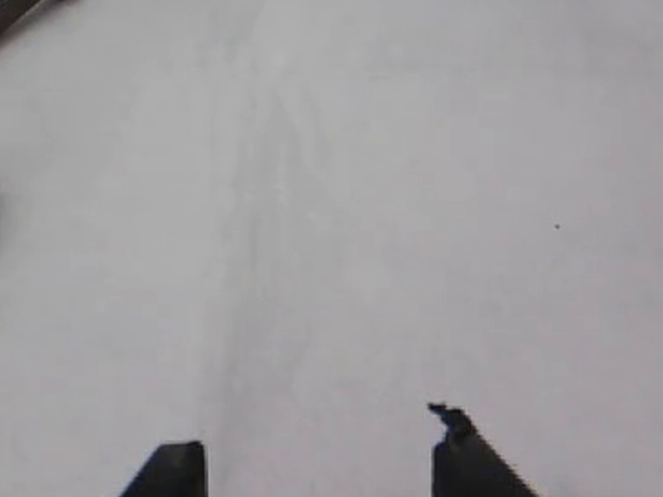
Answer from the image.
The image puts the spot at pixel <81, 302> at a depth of 10 inches.
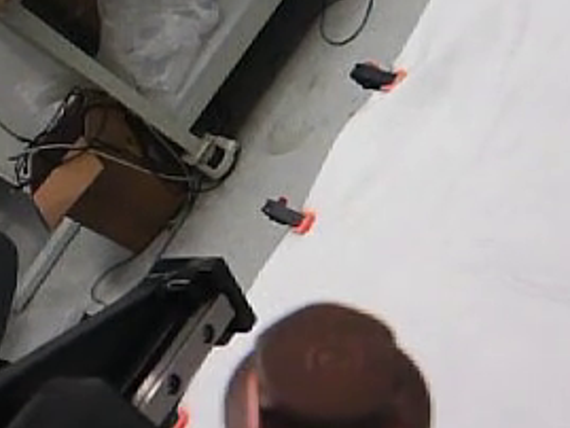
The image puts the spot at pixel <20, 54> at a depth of 119 inches.
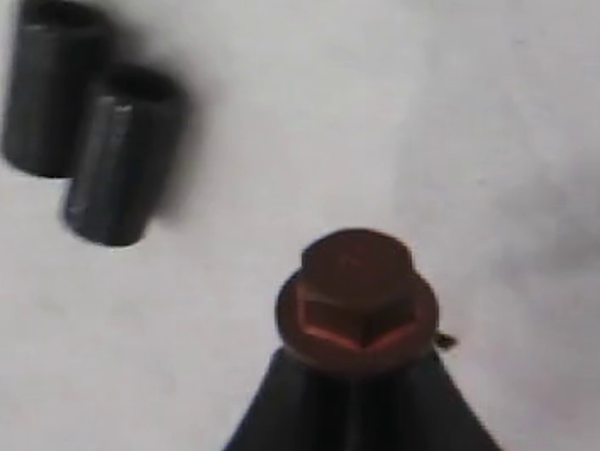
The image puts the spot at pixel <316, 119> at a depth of 6 inches.
